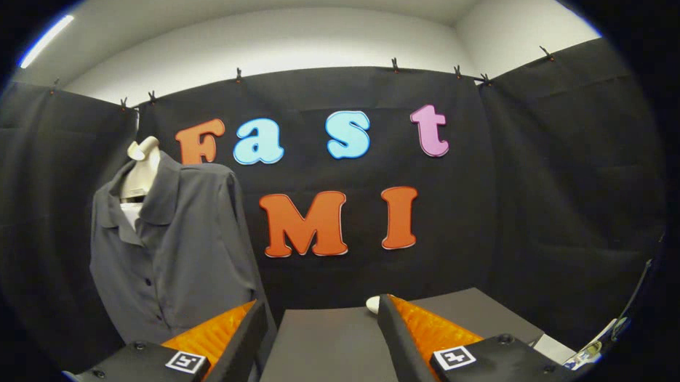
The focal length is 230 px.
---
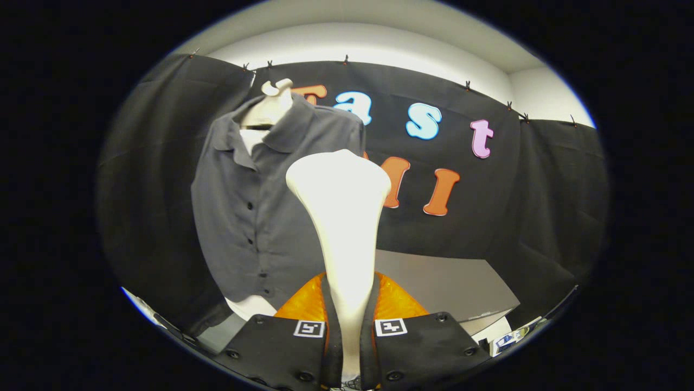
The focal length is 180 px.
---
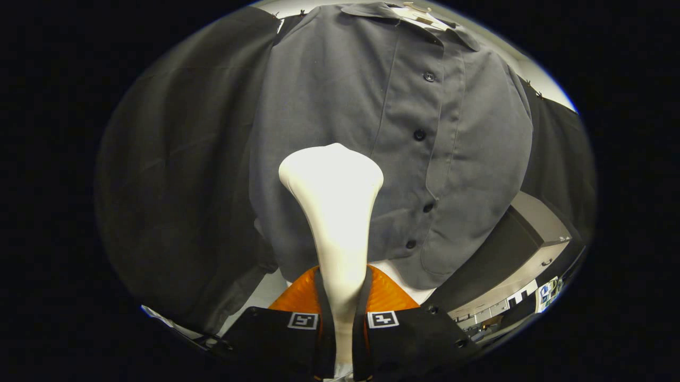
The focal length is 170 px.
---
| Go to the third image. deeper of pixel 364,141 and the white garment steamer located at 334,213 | pixel 364,141 |
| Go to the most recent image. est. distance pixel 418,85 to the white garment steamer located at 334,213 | 8.3 inches |
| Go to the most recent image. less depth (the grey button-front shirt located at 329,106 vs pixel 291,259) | the grey button-front shirt located at 329,106 |
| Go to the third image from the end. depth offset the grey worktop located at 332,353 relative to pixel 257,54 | -29.4 inches |
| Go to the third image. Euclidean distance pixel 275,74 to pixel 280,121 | 3.2 inches |
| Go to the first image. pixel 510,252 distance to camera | 40.4 inches |
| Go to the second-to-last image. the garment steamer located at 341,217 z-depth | 4.9 inches |
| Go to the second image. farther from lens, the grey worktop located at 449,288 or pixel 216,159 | the grey worktop located at 449,288 |
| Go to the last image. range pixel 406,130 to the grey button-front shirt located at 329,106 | 4.1 inches |
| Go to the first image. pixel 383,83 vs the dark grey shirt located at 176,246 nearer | the dark grey shirt located at 176,246 |
